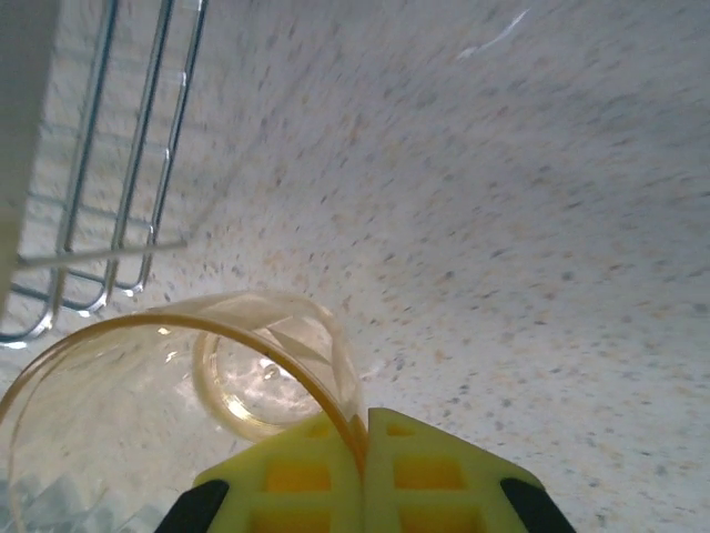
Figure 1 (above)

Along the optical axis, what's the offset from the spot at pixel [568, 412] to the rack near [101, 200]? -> Just about 3.1 centimetres.
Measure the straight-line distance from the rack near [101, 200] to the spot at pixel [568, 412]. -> Looks like 23.0 centimetres.
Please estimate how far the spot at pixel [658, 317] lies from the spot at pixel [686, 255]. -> The distance is about 2.6 centimetres.
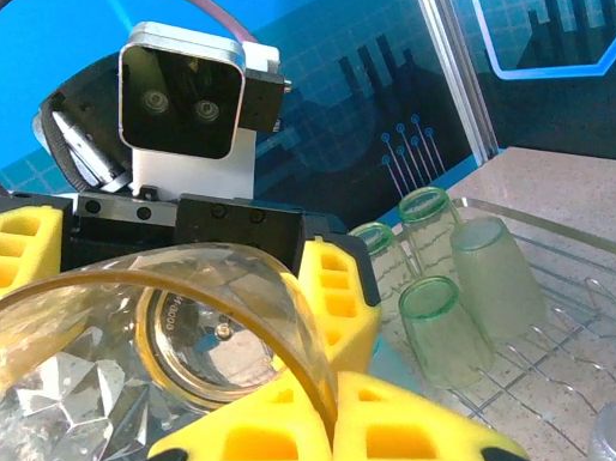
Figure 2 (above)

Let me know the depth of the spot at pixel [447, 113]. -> Depth: 93.6 centimetres.
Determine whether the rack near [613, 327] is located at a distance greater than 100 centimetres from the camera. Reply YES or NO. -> NO
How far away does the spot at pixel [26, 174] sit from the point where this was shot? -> That's 69.7 centimetres.
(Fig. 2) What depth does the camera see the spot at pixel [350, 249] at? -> 18.3 centimetres or so.
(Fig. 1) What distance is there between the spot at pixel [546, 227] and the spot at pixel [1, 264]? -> approx 17.4 centimetres
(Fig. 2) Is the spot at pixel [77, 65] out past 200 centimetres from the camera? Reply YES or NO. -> NO
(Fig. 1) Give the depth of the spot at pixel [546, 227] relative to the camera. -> Looks like 17.4 centimetres.
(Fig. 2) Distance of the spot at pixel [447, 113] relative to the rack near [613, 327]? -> Roughly 57.7 centimetres.
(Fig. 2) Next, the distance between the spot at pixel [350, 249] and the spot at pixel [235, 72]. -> It comes to 7.8 centimetres.
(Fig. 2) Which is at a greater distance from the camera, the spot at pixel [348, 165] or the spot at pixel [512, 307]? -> The spot at pixel [348, 165], by depth.
